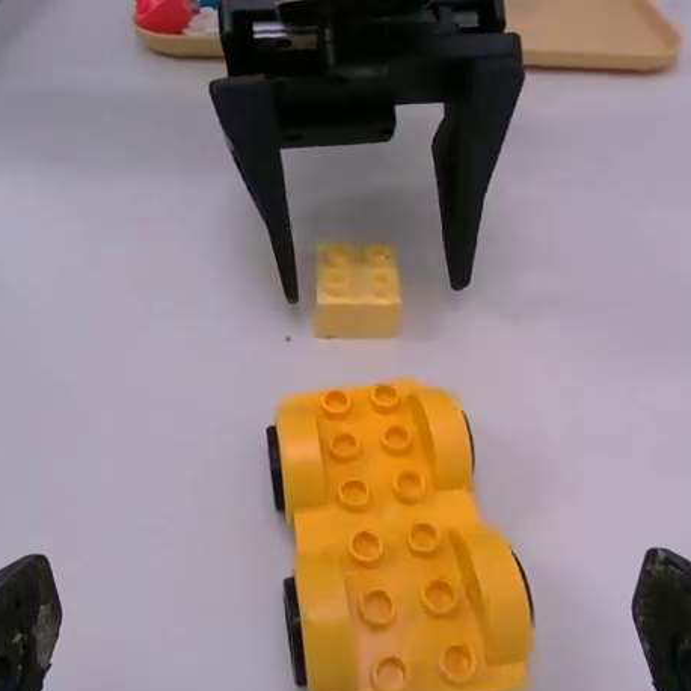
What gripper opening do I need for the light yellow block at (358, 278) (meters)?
approx. 0.032 meters
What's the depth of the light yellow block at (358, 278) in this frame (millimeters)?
approx. 234 millimeters
